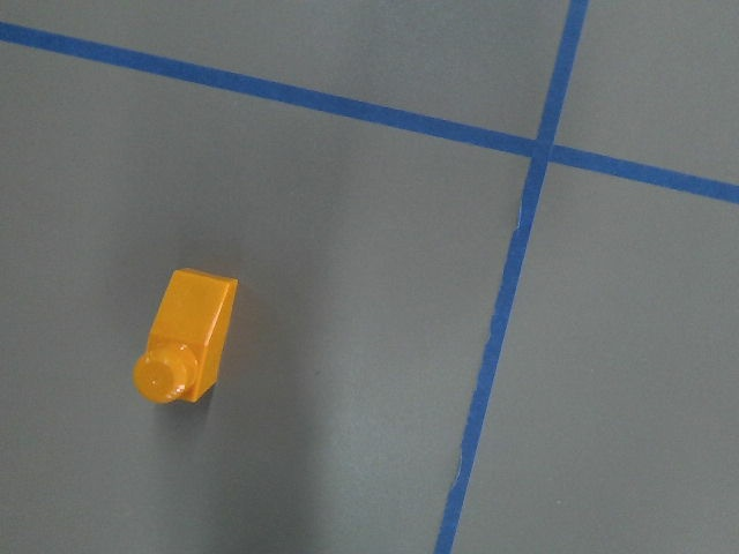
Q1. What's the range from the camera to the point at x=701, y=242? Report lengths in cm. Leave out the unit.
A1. 30.8

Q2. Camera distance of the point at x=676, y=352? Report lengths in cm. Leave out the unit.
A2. 31.4

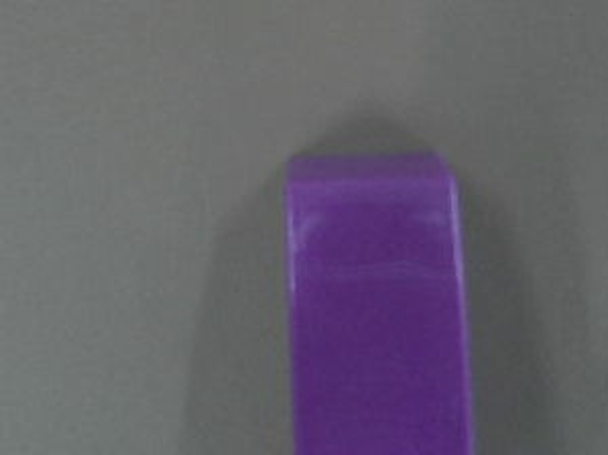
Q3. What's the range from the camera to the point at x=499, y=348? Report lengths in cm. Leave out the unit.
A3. 20.3

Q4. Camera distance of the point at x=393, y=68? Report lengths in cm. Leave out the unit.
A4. 18.6

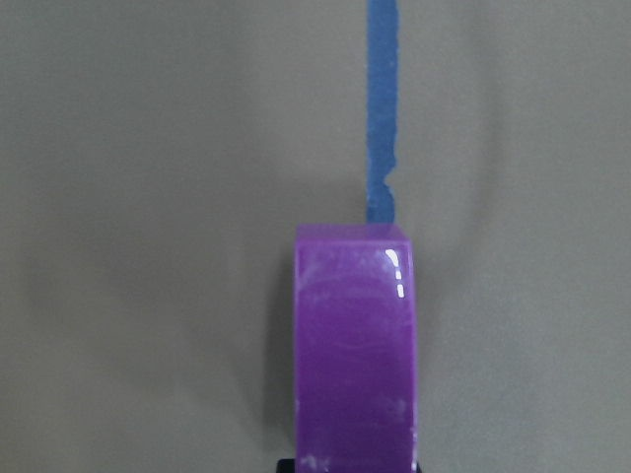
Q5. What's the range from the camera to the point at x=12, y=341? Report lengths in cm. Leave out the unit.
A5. 17.1

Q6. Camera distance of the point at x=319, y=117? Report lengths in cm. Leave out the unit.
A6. 15.1

